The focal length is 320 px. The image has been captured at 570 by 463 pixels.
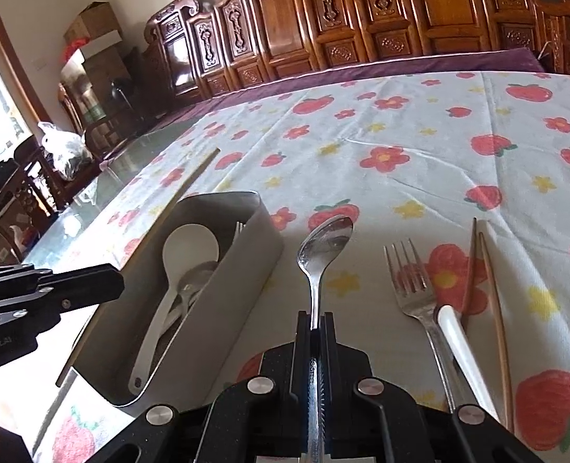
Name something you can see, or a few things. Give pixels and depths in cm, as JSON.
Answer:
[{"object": "tray", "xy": [233, 293], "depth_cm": 23.4}, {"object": "metal spoon", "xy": [324, 246], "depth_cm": 14.8}, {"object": "white spoon handle", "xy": [460, 351], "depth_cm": 15.3}, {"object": "metal fork", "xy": [413, 288], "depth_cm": 20.7}]

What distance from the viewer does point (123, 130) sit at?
169.6cm

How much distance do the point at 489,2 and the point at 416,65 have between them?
396 millimetres

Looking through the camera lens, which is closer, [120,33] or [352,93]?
[352,93]

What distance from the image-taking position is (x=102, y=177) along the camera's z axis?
853 millimetres

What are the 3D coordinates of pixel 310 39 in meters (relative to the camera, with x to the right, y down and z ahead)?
(0.090, -0.804, 1.177)

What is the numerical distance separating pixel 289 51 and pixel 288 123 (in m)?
0.94

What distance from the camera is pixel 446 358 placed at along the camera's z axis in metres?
0.16

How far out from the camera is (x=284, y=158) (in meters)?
0.43

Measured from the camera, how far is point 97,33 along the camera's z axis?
5.123ft

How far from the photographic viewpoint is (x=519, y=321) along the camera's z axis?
0.511ft

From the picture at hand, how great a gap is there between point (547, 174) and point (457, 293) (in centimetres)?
16.9

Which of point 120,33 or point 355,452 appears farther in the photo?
point 120,33

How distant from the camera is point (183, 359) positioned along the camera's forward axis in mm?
190

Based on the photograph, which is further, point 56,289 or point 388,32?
point 388,32

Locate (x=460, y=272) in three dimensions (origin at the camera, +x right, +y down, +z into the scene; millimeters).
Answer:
(123, 28, 202)

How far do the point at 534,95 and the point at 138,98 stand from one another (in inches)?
78.07

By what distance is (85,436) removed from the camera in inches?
8.20
